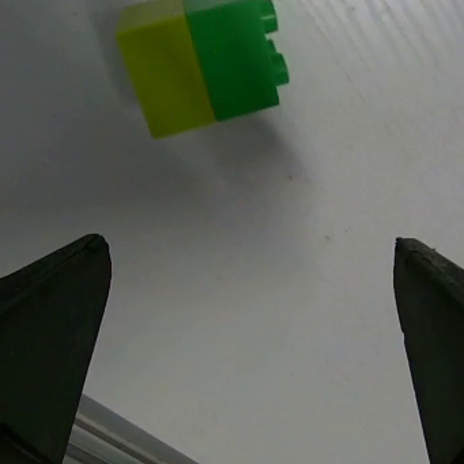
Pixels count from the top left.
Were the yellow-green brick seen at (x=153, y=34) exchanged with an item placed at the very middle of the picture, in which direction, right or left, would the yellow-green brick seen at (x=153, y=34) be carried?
Right

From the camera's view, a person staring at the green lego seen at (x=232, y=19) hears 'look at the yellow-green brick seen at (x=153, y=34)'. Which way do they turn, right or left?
Left

